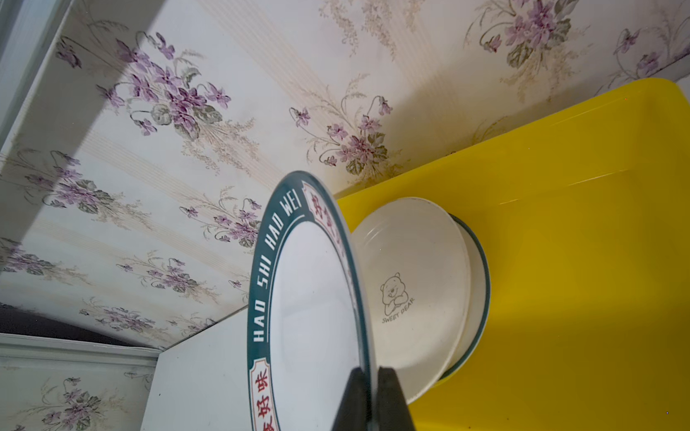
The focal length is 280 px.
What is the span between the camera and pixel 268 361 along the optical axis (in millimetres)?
195

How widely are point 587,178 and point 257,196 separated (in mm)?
404

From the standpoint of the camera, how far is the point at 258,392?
0.636 ft

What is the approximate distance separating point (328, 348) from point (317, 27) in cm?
26.1

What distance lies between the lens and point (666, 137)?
0.591 ft

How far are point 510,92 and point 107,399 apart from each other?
97.5 centimetres

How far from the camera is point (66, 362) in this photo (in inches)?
25.94

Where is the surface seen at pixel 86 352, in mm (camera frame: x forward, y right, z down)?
(672, -576, 290)

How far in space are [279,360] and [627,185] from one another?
338 millimetres

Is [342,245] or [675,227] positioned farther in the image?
[675,227]

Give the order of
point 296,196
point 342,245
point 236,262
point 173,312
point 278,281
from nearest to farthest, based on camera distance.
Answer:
point 342,245, point 296,196, point 278,281, point 236,262, point 173,312

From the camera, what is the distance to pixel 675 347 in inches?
7.22

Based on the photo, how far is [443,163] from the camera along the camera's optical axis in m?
0.280

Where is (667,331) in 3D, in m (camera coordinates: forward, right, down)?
(0.189, 0.248, 0.083)

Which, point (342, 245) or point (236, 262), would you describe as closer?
point (342, 245)

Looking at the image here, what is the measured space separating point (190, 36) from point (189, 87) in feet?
0.160

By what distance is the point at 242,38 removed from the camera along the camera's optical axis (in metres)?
0.275

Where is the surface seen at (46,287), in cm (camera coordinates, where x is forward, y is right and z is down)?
(57.9, -56.3, 13.0)

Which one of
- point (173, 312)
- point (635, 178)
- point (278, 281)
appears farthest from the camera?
point (173, 312)

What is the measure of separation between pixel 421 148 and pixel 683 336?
28.6 cm

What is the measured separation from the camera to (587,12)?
0.835 ft

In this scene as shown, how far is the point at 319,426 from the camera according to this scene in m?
0.138

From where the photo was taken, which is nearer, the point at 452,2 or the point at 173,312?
the point at 452,2
